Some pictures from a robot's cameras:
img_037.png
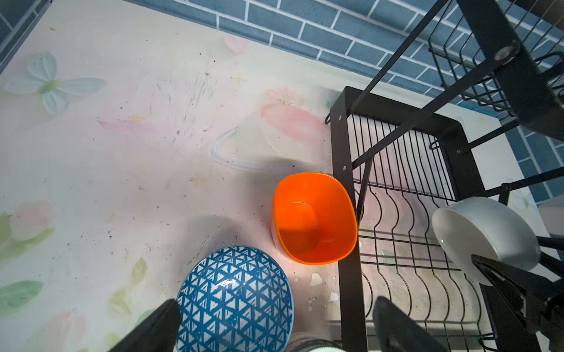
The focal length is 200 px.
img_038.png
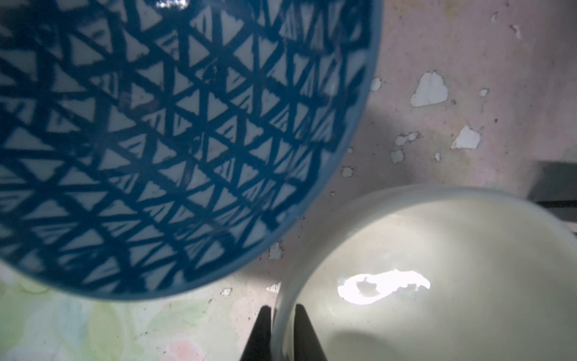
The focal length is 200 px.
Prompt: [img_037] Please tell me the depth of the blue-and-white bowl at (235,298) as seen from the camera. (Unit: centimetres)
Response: 24.2

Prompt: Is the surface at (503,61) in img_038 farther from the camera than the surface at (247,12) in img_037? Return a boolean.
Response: False

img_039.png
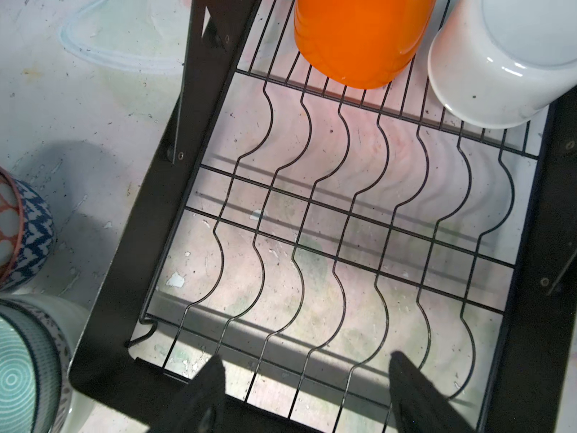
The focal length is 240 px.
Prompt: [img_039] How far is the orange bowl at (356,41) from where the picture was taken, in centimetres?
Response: 18.5

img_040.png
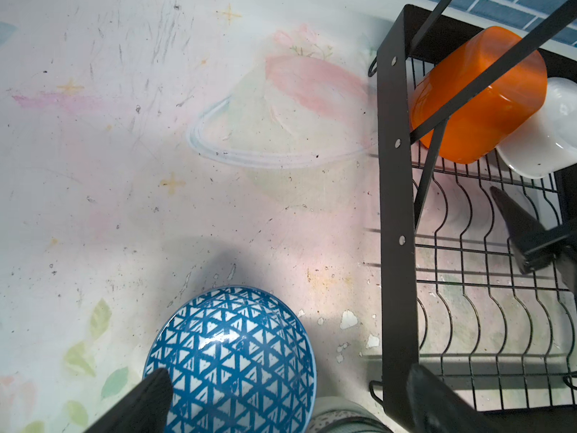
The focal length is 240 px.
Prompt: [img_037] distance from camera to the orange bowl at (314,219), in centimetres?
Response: 33.2

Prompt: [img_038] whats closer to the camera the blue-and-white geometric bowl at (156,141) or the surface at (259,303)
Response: blue-and-white geometric bowl at (156,141)

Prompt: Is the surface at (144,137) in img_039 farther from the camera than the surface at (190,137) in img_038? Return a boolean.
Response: True

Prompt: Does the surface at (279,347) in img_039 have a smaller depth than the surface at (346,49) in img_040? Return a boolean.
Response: True

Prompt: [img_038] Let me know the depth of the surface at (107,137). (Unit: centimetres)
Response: 8.4

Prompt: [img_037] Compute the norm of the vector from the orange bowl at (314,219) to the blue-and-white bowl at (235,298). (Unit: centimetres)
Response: 16.5

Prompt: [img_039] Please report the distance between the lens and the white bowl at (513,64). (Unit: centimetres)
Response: 15.5

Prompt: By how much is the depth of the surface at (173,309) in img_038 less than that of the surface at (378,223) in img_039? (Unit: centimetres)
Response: 7.8

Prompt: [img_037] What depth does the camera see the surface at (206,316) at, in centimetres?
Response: 22.3

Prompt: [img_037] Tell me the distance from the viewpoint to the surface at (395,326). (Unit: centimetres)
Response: 7.4

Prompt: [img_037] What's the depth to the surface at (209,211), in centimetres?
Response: 29.2

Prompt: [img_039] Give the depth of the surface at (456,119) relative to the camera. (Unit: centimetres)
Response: 21.7

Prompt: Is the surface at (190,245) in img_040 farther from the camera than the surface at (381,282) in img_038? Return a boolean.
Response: True

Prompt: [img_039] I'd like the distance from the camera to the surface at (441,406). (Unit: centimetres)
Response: 6.3

